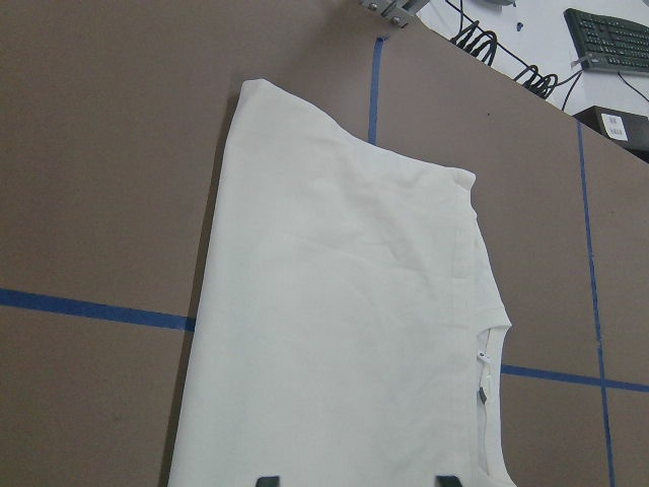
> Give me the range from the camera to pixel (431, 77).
56.9 cm
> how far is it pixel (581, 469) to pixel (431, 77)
50.0 cm
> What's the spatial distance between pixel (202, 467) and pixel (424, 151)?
38.6 cm
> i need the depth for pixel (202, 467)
32.9 cm
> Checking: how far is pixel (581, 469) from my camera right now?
55.6 cm
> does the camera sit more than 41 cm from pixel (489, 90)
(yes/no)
Yes
